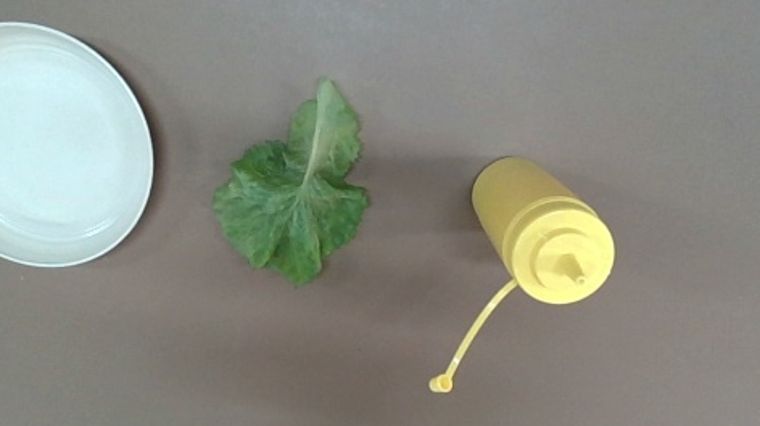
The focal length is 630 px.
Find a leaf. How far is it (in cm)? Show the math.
Position in the image: (285, 209)
Edges: (241, 253), (358, 136)
Span in pixels = √((358 − 241)² + (253 − 136)²) = 165 px
True span ≈ 14.3 cm
Depth = focal length × true span / span in pixels = 630 × 14.3 / 165 = 54.6 cm
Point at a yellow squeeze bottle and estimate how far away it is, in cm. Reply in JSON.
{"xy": [554, 246], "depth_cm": 36.3}
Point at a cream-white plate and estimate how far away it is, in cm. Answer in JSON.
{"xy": [28, 131], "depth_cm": 51.6}
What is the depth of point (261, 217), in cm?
52.5
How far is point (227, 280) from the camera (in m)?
0.559
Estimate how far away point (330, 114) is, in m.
0.492
